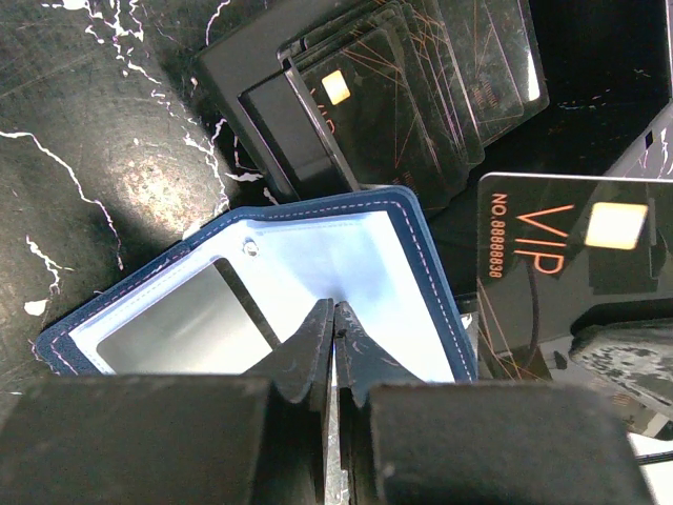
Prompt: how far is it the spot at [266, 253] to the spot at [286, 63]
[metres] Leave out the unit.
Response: 0.067

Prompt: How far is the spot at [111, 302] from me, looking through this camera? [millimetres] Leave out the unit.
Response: 141

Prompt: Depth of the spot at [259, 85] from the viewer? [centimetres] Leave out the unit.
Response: 12.1

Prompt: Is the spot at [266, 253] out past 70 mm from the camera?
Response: yes

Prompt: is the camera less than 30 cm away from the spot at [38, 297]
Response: yes

